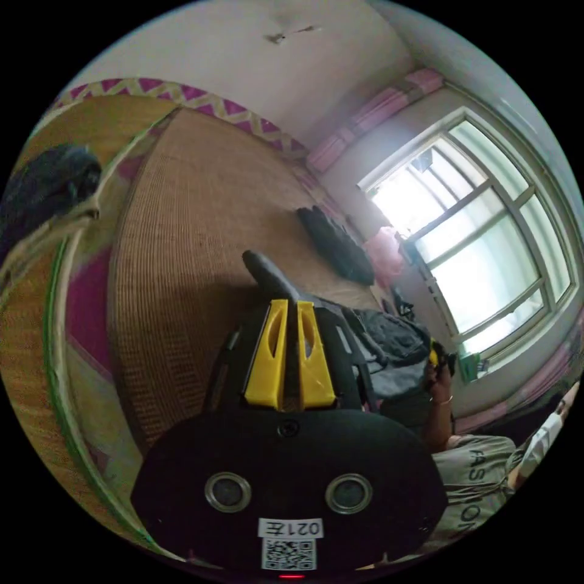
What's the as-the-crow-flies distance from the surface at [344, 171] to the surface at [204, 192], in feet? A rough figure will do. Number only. 6
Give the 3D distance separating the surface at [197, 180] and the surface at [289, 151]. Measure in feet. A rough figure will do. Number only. 6
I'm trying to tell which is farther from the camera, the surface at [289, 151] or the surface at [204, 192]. surface at [289, 151]
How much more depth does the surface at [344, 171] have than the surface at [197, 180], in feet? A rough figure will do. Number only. 4
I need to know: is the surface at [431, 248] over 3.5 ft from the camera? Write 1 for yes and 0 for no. 1
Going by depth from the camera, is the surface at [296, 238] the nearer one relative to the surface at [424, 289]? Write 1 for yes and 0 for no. 1
